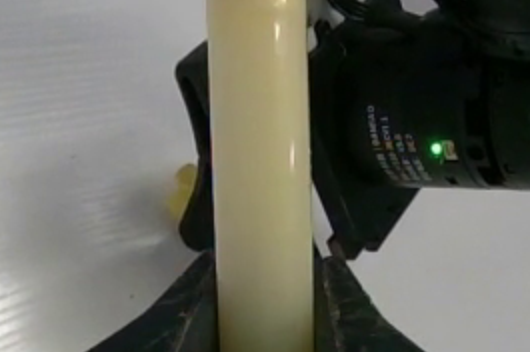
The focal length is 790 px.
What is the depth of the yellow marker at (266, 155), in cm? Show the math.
Physical size: about 1.4 cm
Opposite edges: (213, 157), (309, 154)
Size in the image = sqrt((309 - 213)^2 + (157 - 154)^2) = 96 px
Distance = focal length * physical size / size in the image = 790 * 1.4 / 96 = 11.5 cm
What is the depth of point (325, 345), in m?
0.096
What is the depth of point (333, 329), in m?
0.102
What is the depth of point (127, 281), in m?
0.321
